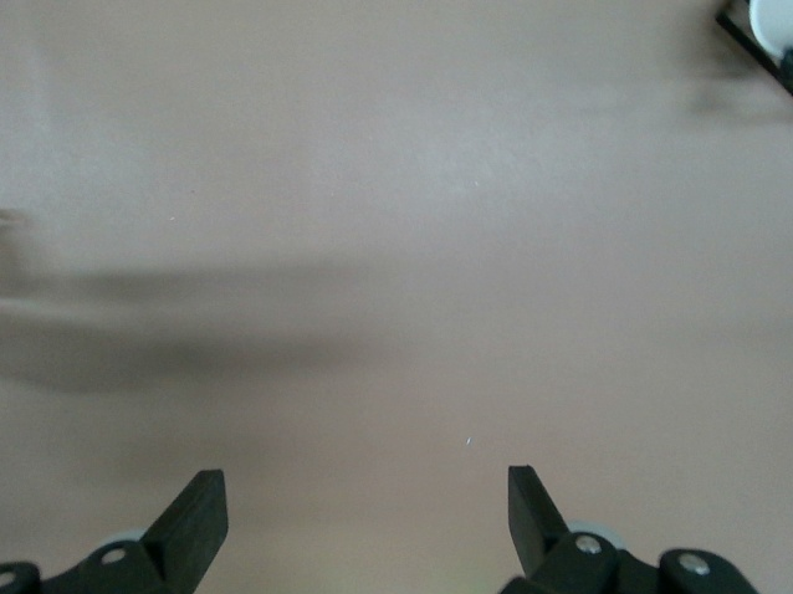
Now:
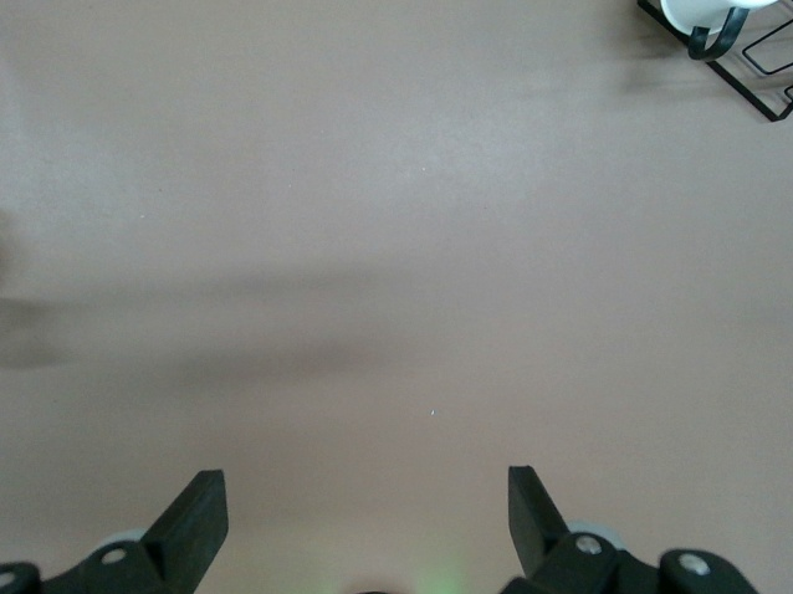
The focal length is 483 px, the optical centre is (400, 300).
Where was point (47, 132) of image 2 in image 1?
[75, 123]
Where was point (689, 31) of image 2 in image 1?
[778, 51]
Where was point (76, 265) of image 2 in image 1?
[97, 267]
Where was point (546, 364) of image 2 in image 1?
[590, 394]
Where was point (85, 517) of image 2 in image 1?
[91, 534]
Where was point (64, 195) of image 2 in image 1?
[89, 192]
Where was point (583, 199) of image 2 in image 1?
[641, 223]
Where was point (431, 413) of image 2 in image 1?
[467, 440]
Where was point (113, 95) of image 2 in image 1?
[149, 87]
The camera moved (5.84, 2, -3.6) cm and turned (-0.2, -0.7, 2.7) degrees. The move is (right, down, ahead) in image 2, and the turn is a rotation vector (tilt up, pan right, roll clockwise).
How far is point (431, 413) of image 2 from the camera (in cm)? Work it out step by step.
In image 1: (467, 440)
Lens distortion: small
With the camera's turn undone = (467, 440) rotated by (0.2, 0.7, -2.7) degrees = (479, 435)
Shift in x = 479 − 431 = 48 px
Pixels from centre = 479 − 400 = 79 px
Depth = (focal length × move right − pixels from centre × move ahead) ÷ shift = (483 × 5.84 − 79 × (-3.6)) ÷ 48 = (2820.72 − (-284.4)) ÷ 48 = 3105.12 ÷ 48 = 64.7 cm
